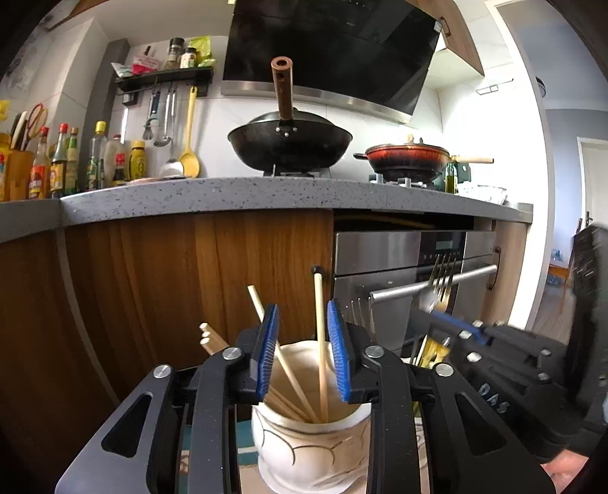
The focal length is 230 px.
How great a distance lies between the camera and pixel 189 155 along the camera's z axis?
0.739m

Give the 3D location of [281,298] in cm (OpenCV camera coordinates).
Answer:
(-3.7, 7.8, 37.5)

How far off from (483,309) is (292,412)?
83.7 cm

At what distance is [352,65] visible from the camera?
2.394 feet

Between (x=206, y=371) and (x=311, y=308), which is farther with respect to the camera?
(x=311, y=308)

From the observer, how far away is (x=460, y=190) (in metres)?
0.750

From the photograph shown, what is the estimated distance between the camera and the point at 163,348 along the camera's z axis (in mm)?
324

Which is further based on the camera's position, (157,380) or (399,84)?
(399,84)

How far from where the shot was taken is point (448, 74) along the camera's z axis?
840 millimetres

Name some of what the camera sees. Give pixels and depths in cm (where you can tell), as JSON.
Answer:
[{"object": "red pan", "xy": [406, 160], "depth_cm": 66.3}, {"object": "cream ceramic jar", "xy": [312, 452], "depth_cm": 9.8}, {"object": "steel oven", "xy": [418, 258], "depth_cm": 46.0}, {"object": "wooden chopstick", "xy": [321, 342]}, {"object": "grey counter", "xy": [265, 193], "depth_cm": 30.5}, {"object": "black wok", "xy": [288, 140], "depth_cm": 50.4}]

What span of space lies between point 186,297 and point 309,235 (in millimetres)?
218

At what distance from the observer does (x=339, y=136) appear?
1.831 feet

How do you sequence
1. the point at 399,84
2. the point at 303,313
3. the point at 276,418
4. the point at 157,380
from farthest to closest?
the point at 399,84 → the point at 303,313 → the point at 276,418 → the point at 157,380

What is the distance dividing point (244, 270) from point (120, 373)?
0.340 meters

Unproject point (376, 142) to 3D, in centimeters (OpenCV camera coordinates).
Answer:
(34.7, -52.1, 100.2)

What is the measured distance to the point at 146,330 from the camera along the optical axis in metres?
0.309

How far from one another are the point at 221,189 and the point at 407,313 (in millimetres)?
454

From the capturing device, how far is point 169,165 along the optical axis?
0.713 metres
